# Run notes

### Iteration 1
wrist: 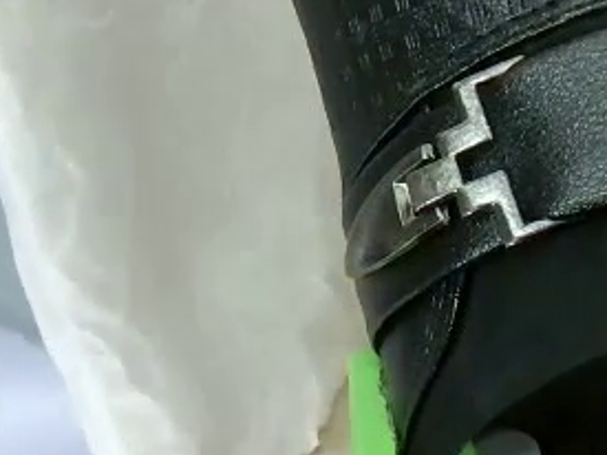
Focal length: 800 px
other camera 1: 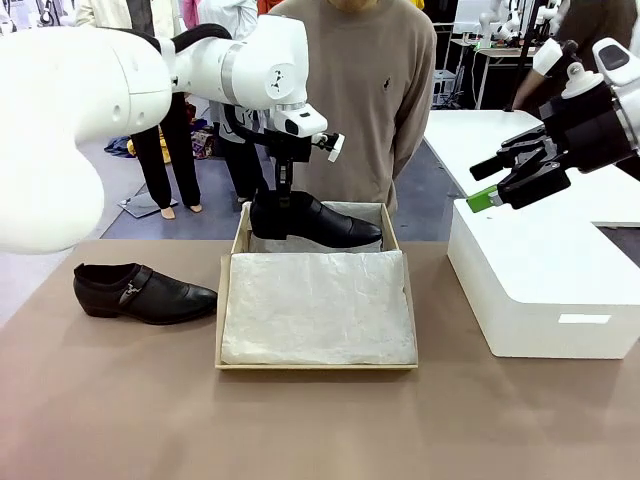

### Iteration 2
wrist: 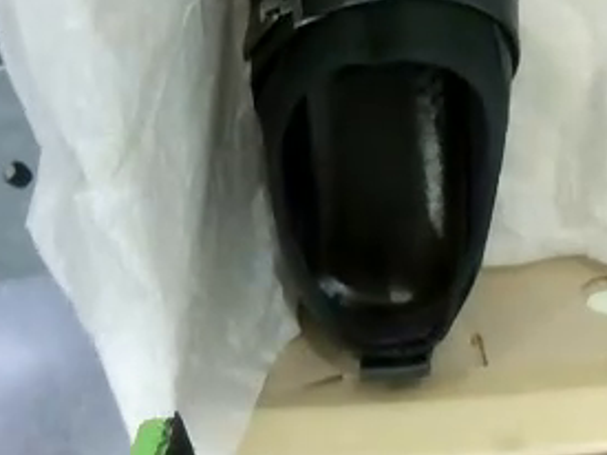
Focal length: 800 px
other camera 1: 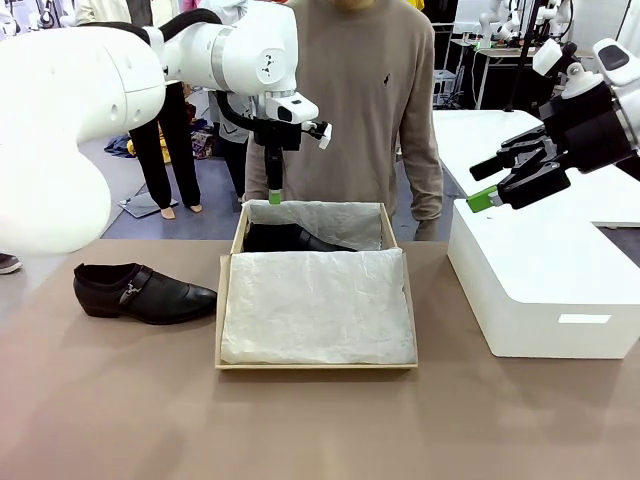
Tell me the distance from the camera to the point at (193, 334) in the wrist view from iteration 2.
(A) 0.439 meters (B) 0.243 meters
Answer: (B) 0.243 meters
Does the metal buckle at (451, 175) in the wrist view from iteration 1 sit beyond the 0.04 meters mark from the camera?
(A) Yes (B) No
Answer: (A) Yes
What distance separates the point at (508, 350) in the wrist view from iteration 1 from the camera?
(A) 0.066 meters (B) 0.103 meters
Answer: (B) 0.103 meters
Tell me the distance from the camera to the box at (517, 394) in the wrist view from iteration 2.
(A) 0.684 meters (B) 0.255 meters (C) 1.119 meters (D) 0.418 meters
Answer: (B) 0.255 meters
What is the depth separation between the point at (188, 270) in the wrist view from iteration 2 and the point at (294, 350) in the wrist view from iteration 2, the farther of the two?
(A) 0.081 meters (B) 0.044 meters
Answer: (B) 0.044 meters
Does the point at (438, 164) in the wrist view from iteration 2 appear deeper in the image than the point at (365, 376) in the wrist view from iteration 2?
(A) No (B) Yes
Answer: (A) No
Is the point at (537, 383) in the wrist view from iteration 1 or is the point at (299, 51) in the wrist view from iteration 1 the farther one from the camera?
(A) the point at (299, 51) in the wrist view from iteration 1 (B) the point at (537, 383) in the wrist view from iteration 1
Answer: (A) the point at (299, 51) in the wrist view from iteration 1
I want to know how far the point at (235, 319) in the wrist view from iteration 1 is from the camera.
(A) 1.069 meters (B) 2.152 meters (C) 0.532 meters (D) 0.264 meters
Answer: (D) 0.264 meters
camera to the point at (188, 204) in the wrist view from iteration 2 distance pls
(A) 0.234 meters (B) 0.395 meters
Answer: (A) 0.234 meters
